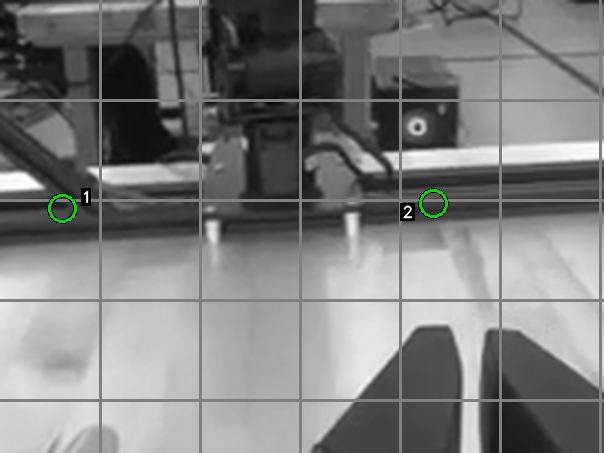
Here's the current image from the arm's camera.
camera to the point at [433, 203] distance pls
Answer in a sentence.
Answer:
From the lens, the point at [433, 203] is about 77.7 cm away.
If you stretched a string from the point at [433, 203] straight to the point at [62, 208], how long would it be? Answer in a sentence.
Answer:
The vector from the point at [433, 203] to the point at [62, 208] has a length of 30.2 cm.
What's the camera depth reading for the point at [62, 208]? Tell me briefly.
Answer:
The depth at the point at [62, 208] is 78.2 cm.
